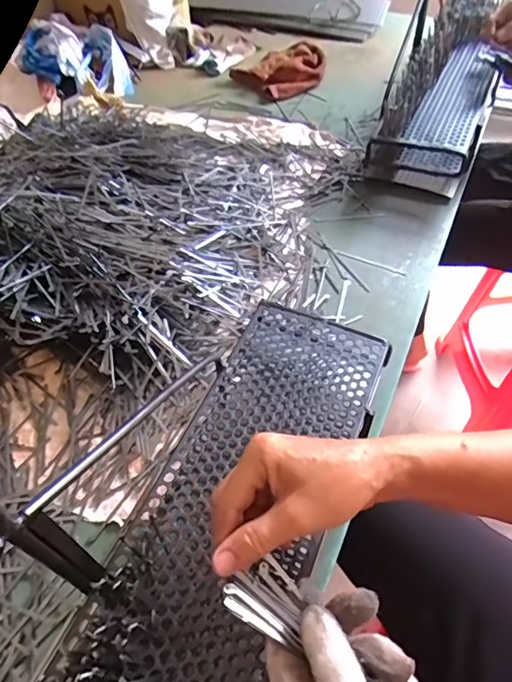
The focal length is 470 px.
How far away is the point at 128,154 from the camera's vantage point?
0.776 m

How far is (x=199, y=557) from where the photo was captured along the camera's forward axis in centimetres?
36.2

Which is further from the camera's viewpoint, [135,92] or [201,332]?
[135,92]

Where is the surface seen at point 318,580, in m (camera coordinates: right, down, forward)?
(0.056, 0.216, 0.426)

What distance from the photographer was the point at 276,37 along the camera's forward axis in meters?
1.246

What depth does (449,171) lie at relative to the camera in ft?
2.436

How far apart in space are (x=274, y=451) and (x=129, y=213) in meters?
0.495

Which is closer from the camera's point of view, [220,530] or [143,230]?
[220,530]

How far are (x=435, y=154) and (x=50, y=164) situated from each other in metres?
0.576

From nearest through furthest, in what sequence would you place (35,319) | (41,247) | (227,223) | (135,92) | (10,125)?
(35,319) → (41,247) → (227,223) → (10,125) → (135,92)

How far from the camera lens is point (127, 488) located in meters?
0.486

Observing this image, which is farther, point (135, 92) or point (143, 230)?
point (135, 92)

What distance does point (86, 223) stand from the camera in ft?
2.099

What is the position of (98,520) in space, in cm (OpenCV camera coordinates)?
(-15.6, 17.8, 46.9)

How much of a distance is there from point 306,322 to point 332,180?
412mm

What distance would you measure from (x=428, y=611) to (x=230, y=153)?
2.536 ft

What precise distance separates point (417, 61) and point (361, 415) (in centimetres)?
70.5

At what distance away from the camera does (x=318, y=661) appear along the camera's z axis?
10.56 inches

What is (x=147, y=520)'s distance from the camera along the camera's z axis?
0.375 metres

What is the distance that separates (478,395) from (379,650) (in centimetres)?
95.5

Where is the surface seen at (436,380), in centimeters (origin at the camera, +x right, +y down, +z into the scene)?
(49.7, 10.8, 130.3)

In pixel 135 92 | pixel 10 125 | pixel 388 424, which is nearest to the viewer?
pixel 10 125

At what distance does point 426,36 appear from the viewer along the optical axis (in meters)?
0.921
